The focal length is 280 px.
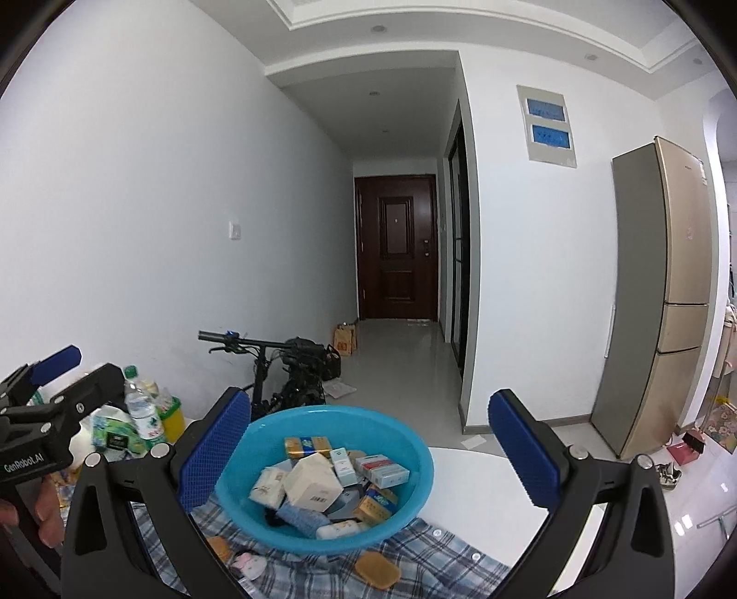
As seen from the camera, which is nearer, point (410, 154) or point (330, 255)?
point (330, 255)

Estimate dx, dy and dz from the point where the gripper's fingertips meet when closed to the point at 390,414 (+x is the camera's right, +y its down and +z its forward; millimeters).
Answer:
(166, 710, 1756)

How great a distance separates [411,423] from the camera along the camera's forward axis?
1782mm

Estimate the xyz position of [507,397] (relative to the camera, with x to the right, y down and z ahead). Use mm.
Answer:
(54, 34, 96)

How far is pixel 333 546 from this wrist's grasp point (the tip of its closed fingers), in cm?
25.8

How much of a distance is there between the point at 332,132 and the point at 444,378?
9.224ft

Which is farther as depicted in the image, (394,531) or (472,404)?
(472,404)

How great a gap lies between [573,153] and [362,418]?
171.1cm

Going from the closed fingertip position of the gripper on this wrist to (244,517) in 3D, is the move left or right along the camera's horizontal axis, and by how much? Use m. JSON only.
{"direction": "left", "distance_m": 0.156}

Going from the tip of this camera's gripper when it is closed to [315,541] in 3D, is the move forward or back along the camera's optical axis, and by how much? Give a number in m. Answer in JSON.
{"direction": "forward", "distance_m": 0.110}

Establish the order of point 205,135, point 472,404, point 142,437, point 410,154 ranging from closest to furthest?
point 142,437, point 205,135, point 472,404, point 410,154

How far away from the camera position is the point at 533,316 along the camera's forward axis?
1.382m

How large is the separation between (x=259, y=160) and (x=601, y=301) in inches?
88.27

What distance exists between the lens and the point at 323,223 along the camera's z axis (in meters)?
2.734

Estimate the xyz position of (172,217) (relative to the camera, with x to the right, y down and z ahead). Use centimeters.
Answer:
(-76.9, -35.7, 88.8)

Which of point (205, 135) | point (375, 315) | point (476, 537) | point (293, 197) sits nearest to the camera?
point (476, 537)

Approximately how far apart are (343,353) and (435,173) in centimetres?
282.8

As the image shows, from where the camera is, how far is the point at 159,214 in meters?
0.815

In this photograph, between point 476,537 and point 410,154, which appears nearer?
point 476,537

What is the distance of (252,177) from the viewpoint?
1.435 m

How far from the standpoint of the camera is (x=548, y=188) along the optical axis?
120.6cm

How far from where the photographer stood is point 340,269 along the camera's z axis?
3.427 meters

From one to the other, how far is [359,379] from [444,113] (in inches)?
101.57

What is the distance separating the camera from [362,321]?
14.336ft

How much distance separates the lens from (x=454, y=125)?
191.3 cm

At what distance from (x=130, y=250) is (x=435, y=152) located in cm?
374.9

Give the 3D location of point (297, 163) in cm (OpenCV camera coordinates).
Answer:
(-55.9, -116.6, 203.6)
